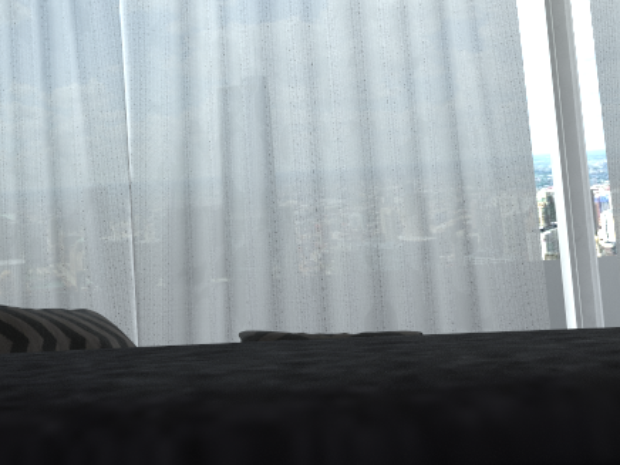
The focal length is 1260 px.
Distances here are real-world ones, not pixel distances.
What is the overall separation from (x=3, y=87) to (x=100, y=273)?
62 centimetres

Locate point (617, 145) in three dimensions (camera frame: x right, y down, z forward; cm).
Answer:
(82, -23, 346)

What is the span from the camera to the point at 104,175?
11.5 ft

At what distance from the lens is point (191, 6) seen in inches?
138

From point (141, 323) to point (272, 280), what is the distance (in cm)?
38

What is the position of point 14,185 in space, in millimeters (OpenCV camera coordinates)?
(-832, -133, 3488)

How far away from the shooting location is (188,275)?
11.2ft

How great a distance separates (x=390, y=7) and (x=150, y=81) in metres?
0.71

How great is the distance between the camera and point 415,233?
3.48m

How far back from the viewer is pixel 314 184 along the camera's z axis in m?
3.49

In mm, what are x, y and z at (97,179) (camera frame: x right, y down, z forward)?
(-595, -148, 3483)

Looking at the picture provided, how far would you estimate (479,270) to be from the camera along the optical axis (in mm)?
3448

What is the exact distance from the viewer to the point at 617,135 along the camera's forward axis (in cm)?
346

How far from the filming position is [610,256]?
3646 mm

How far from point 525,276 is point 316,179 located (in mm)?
620

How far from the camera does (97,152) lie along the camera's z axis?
11.5 ft

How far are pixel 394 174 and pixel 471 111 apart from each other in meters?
0.27

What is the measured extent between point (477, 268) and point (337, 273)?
374mm
